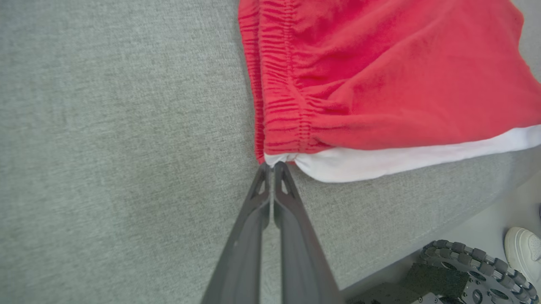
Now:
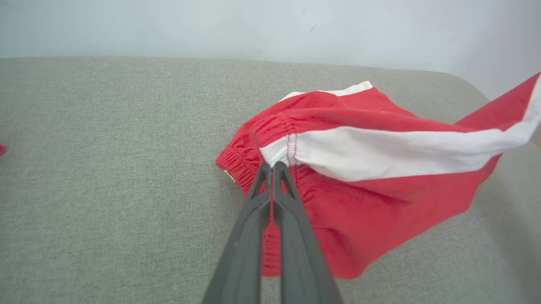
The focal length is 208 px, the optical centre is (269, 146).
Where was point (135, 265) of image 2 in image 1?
[81, 10]
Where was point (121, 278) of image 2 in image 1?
[64, 22]
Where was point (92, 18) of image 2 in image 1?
out of view
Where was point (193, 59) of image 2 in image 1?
out of view
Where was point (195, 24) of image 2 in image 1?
out of view
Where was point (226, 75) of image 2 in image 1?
out of view
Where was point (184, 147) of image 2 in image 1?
out of view
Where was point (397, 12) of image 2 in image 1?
out of view
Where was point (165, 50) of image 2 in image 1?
out of view
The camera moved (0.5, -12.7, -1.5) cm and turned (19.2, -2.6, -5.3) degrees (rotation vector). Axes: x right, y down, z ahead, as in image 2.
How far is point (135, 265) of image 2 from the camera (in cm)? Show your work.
Same point in image 1: (81, 10)
Lens distortion: too large to triangulate
Depth by eye ≈ 14.3 cm
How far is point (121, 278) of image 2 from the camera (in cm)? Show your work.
Same point in image 1: (64, 22)
Lens distortion: too large to triangulate
Depth by eye ≈ 13.8 cm
